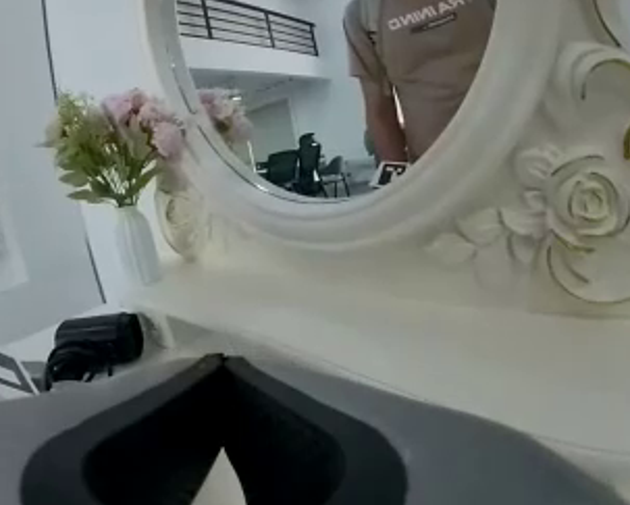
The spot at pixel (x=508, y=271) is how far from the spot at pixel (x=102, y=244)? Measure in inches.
I'd say 40.6 in.
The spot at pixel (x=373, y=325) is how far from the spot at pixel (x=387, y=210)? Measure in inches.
I'd say 4.1 in.
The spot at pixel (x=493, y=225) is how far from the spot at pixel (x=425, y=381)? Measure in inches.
I'd say 5.2 in.
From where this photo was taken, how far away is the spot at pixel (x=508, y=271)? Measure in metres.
I'd estimate 0.262 m.
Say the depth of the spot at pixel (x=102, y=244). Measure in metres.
Somewhere near 0.864 m.
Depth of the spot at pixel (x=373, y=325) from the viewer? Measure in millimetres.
Maybe 299 mm.
